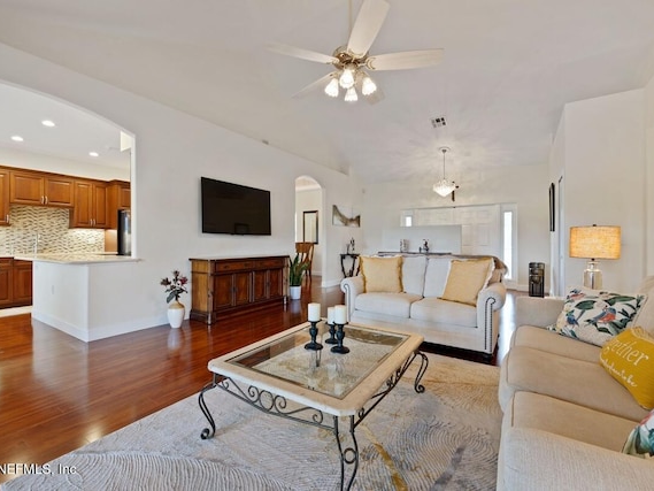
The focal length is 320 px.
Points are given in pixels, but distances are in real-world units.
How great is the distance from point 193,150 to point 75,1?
183 centimetres

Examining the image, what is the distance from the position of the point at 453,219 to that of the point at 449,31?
4.88m

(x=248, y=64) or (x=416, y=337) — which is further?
(x=248, y=64)

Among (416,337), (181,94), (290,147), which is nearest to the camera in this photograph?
(416,337)

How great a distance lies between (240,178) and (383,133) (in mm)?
3170

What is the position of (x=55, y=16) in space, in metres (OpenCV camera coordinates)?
(-2.64, -2.23, 3.00)

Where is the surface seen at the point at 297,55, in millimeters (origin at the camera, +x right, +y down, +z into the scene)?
(-271, -1682, 2806)

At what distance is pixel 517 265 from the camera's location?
7138 mm

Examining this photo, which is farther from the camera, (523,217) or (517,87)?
(523,217)

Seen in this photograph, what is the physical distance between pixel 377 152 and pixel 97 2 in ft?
18.1

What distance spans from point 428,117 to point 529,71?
5.65ft

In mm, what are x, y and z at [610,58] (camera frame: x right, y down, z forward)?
(3098, -2052, 3580)

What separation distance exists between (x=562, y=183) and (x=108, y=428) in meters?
5.49

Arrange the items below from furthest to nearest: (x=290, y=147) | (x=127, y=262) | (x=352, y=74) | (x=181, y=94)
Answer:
(x=290, y=147) → (x=181, y=94) → (x=127, y=262) → (x=352, y=74)

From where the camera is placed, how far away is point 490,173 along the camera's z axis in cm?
743

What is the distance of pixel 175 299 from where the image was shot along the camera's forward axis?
3935mm

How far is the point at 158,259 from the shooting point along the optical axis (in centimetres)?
395

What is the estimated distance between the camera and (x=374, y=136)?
22.0 ft

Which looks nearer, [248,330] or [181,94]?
[248,330]

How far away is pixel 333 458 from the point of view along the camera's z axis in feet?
5.17

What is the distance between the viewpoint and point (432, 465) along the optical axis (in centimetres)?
156

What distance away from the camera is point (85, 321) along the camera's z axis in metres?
3.28

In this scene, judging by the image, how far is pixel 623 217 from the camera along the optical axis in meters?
3.79
